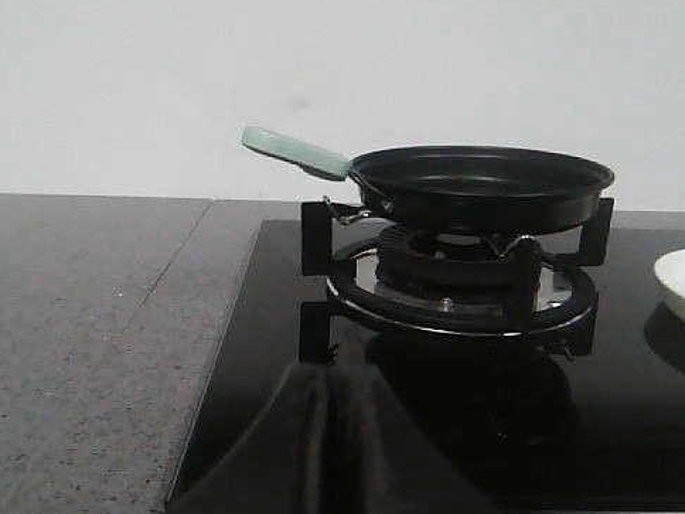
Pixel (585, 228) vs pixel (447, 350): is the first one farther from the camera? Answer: Yes.
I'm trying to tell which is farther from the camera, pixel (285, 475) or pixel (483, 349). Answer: Pixel (483, 349).
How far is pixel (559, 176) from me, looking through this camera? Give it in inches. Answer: 18.3 inches.
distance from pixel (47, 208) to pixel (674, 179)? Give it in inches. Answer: 25.5 inches.
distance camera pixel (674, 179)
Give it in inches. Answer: 29.6 inches.
